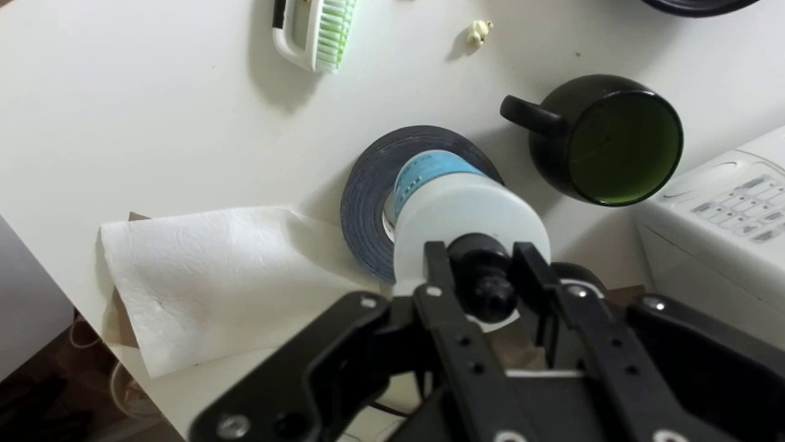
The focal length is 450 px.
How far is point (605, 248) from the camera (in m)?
0.478
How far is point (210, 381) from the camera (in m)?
0.534
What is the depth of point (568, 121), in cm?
33.7
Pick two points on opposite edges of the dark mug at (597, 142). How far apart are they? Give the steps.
Actual size ≈ 10.6 cm
Edges: (580, 77), (614, 206)
Apparent size = sqrt((614 - 580)^2 + (206 - 77)^2) = 133 px
